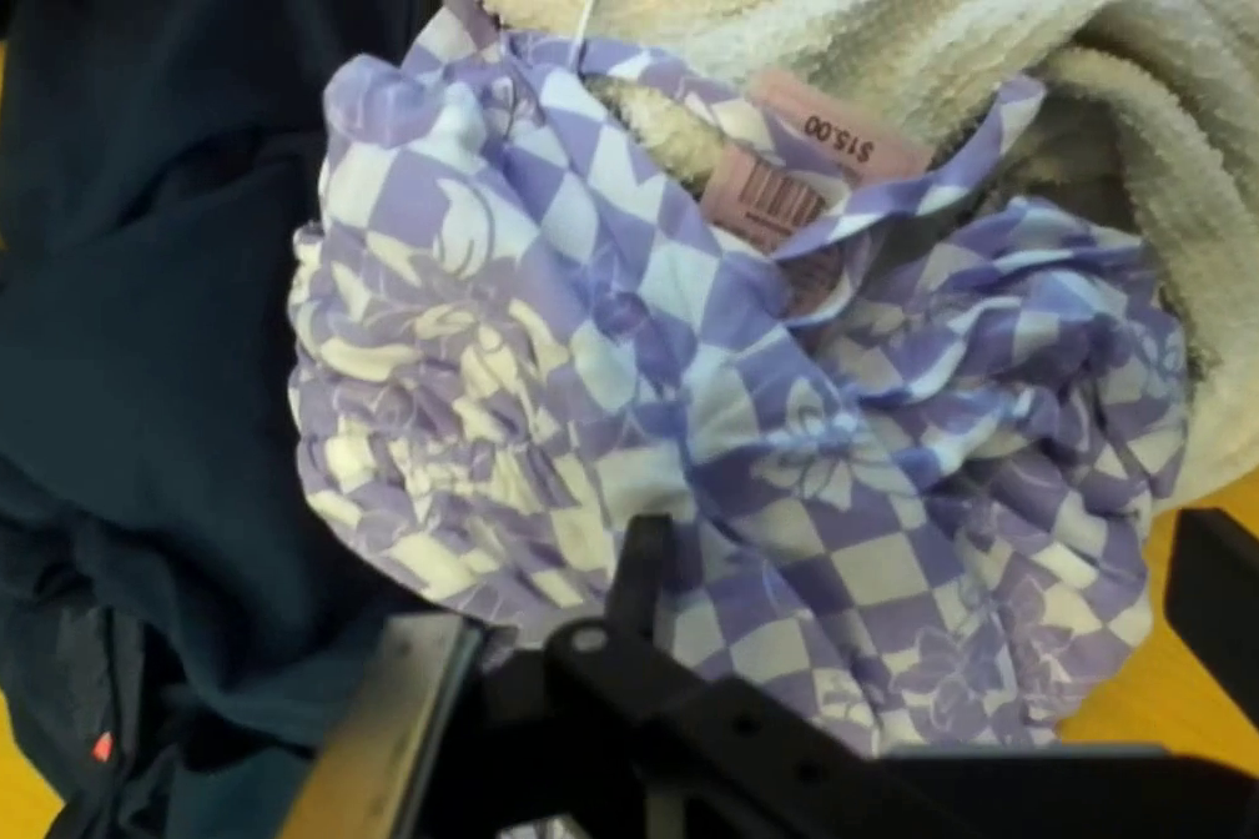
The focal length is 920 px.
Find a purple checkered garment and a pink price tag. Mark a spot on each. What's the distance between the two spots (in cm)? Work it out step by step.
Purple checkered garment: pixel (538, 301), depth ≈ 15.4 cm
Pink price tag: pixel (759, 204), depth ≈ 18.1 cm
Difference across the image ≈ 4.4 cm
Depth difference = 18.1 - 15.4 = 2.7 cm
Distance = √(difference across the image² + depth difference²) = √(4.4² + 2.7²) = 5.2 cm
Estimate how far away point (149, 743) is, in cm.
24.8
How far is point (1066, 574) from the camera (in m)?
0.185
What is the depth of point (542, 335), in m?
0.155
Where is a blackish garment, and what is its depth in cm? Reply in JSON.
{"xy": [177, 609], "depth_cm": 23.2}
